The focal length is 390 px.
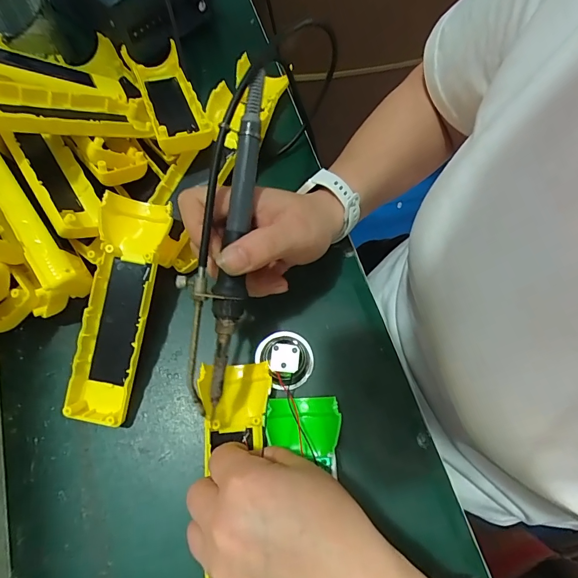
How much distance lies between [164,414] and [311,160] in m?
0.268

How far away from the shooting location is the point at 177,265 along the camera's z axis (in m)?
0.311

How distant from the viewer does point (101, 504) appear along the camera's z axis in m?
0.269

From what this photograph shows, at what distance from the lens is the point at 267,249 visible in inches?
8.90

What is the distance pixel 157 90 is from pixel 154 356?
0.246m

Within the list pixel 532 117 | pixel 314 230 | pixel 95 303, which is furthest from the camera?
pixel 95 303

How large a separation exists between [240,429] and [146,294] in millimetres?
119

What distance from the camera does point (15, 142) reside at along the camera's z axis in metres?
0.273

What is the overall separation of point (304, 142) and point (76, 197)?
8.11 inches

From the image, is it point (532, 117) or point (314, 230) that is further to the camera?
point (314, 230)

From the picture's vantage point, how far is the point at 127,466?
0.914 feet

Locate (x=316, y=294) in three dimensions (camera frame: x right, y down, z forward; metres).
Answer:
(0.023, 0.005, 0.326)

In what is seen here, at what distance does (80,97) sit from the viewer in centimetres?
30.7

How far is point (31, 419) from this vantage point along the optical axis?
0.287 m

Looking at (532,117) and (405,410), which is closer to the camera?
(532,117)

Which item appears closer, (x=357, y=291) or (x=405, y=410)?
(x=405, y=410)

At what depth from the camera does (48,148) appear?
0.308 meters

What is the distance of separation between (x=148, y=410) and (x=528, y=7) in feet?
1.169

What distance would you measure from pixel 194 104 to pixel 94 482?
302mm

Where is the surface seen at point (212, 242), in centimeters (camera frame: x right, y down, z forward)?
(-4.7, -2.9, 23.7)

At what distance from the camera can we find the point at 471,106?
289 mm

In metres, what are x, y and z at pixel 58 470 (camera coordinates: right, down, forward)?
(-0.164, 0.129, 0.276)

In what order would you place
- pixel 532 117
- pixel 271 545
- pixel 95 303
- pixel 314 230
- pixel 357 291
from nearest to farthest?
pixel 271 545
pixel 532 117
pixel 314 230
pixel 95 303
pixel 357 291
